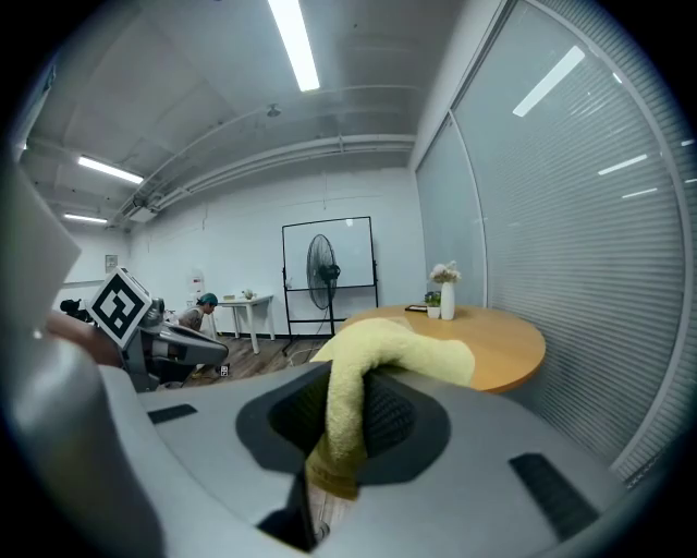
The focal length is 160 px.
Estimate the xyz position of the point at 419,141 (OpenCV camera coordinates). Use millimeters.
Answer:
(910, -1857, 1689)

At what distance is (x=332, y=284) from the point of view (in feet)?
6.029

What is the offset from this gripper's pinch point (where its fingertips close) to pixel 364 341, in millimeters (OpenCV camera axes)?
(15, -18, -16)

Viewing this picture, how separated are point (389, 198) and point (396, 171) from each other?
1.774 feet

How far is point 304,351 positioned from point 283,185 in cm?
263.8

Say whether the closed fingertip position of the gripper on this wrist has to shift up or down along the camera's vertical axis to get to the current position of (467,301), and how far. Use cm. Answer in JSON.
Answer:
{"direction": "down", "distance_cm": 11.3}

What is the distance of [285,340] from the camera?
2.410 m

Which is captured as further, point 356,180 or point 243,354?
point 356,180

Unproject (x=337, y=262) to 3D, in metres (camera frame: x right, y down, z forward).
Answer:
(-0.183, -0.251, 2.126)

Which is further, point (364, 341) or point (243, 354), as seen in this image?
point (243, 354)

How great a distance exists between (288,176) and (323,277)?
206.3cm

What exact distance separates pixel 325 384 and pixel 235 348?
2778 millimetres

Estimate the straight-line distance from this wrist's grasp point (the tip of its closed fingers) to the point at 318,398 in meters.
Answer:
0.030

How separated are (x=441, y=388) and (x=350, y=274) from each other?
81.13 inches

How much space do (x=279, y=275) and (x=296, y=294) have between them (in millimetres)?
432

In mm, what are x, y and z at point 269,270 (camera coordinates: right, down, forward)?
(-1293, -166, 2443)

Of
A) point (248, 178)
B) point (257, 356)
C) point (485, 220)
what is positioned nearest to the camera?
point (485, 220)

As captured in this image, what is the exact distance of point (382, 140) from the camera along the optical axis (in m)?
1.795

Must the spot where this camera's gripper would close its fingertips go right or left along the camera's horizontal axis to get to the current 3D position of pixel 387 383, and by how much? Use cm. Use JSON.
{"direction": "right", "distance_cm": 2.5}

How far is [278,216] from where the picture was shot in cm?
243.8

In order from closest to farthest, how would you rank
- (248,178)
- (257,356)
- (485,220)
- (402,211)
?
(485,220), (257,356), (402,211), (248,178)

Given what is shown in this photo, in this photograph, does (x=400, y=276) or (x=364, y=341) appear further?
(x=400, y=276)

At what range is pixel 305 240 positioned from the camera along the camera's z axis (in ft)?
7.018

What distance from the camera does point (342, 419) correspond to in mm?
89

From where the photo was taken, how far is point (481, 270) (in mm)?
1003

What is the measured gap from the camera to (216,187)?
252.5cm

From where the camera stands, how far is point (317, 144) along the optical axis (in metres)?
1.817
